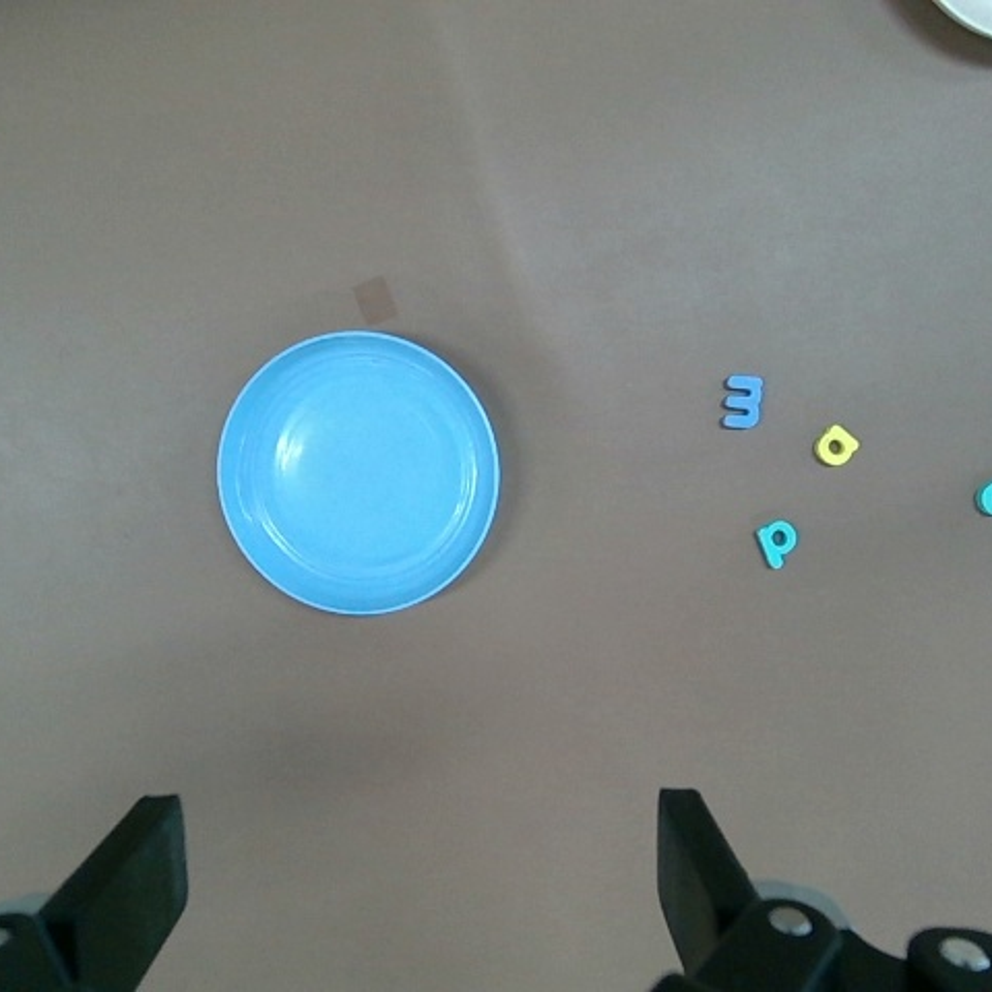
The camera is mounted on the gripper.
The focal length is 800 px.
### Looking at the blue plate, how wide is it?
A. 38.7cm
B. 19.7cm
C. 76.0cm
B

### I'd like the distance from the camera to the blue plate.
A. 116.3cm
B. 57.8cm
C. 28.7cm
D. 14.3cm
B

